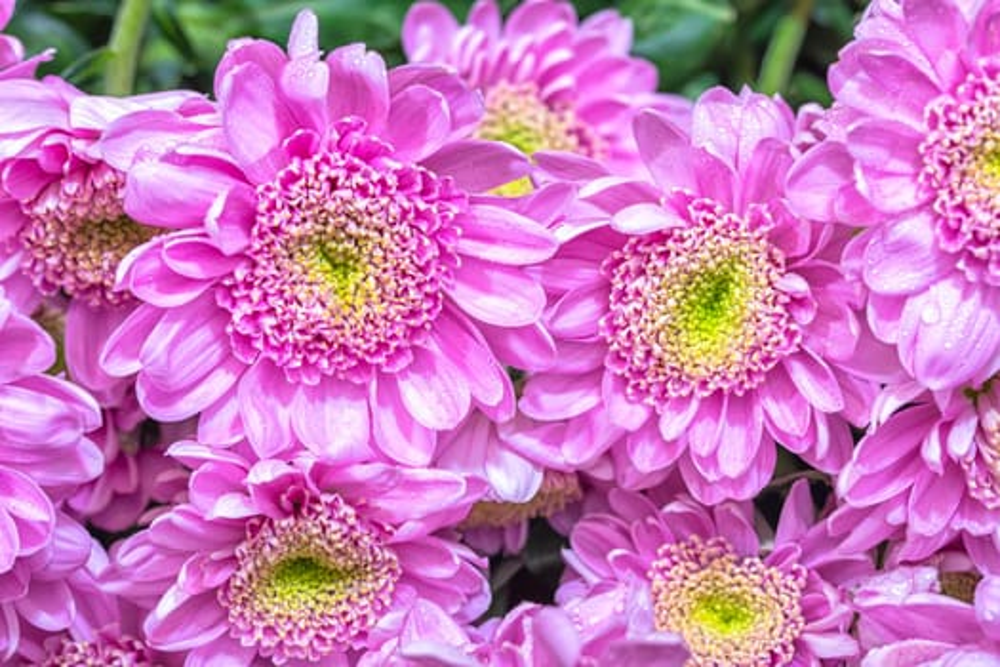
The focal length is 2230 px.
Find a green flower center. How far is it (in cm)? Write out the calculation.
Position in the image: (698, 307)
Endpoints: (627, 391), (772, 222)
Size in the image = √((772 − 627)² + (391 − 222)²) = 223 px
True size ≈ 3.7 cm
Depth = focal length × true size ÷ size in the image = 2230 × 3.7 ÷ 223 = 37.0 cm
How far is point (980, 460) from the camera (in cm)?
36.0
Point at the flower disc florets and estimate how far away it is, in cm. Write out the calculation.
Position in the image: (343, 262)
Endpoints: (275, 363), (412, 164)
Size in the image = √((412 − 275)² + (363 − 164)²) = 242 px
True size ≈ 4.0 cm
Depth = focal length × true size ÷ size in the image = 2230 × 4.0 ÷ 242 = 36.9 cm
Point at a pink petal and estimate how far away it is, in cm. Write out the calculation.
Position in the image: (254, 121)
Endpoints: (244, 63), (265, 181)
Size in the image = √((265 − 244)² + (181 − 63)²) = 120 px
True size ≈ 1.9 cm
Depth = focal length × true size ÷ size in the image = 2230 × 1.9 ÷ 120 = 35.3 cm
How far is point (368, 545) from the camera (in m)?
0.37
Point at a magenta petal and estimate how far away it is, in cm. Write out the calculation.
Position in the image: (176, 189)
Endpoints: (124, 202), (237, 174)
Size in the image = √((237 − 124)² + (202 − 174)²) = 116 px
True size ≈ 1.8 cm
Depth = focal length × true size ÷ size in the image = 2230 × 1.8 ÷ 116 = 34.6 cm
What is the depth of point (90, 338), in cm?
38.4
